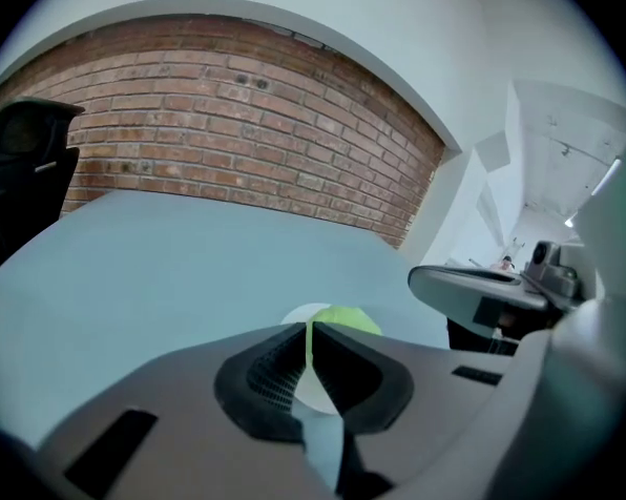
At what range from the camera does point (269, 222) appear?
494 millimetres

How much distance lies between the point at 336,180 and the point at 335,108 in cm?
28.8

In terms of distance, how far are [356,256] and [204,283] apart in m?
0.398

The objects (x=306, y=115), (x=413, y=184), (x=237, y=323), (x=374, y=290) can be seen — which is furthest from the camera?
(x=413, y=184)

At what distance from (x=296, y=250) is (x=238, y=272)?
0.165 meters

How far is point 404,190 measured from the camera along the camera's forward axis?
2.601ft

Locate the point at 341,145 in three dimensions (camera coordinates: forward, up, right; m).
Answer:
(0.566, 0.423, 0.119)

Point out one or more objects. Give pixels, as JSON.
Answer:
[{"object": "vegetable", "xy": [348, 317]}, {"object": "plate", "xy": [291, 319]}]

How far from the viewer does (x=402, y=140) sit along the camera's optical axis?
0.627 m

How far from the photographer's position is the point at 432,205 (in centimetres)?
83.2

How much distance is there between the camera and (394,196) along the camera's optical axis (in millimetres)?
790

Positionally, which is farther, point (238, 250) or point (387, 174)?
point (387, 174)

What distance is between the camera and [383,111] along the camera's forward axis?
0.529m

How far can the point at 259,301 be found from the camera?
21.9 centimetres

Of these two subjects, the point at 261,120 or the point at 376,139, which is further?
the point at 376,139

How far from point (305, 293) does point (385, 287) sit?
0.214 meters

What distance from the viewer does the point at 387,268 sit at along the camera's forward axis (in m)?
0.467

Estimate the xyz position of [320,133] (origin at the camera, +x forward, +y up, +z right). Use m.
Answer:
(0.518, 0.439, 0.032)
